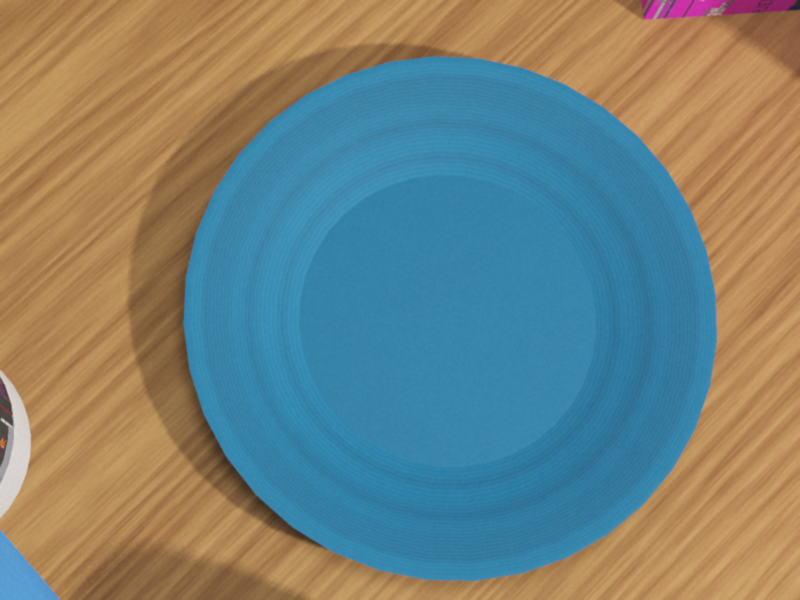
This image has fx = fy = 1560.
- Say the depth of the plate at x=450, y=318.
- 25.9 inches.
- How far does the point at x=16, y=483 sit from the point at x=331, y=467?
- 5.0 inches.
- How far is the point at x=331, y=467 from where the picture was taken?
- 24.9 inches.
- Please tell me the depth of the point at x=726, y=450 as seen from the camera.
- 25.9 inches.
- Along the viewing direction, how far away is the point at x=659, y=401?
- 25.3 inches.
